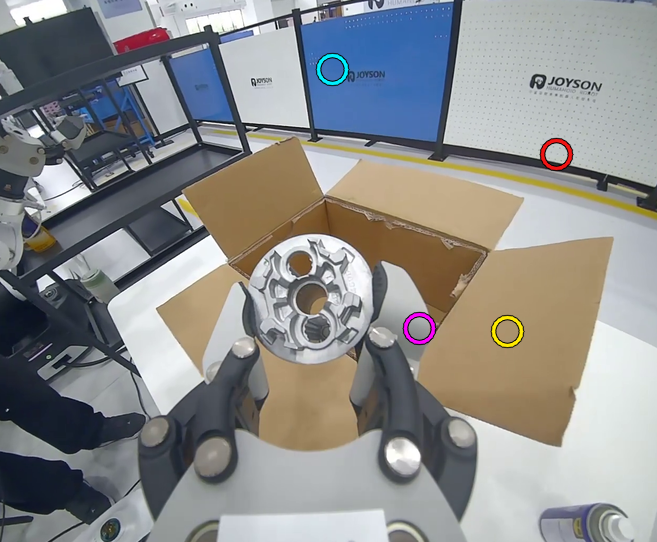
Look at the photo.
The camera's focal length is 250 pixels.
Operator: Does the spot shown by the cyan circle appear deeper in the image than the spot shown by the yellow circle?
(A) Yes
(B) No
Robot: A
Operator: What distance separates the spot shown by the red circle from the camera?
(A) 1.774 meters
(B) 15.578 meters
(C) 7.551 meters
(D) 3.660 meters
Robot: A
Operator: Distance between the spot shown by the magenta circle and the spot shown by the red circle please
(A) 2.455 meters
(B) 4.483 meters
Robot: A
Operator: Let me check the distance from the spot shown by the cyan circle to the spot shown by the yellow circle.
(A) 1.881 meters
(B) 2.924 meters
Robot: B
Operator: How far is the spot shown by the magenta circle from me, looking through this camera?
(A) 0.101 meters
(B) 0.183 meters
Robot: A
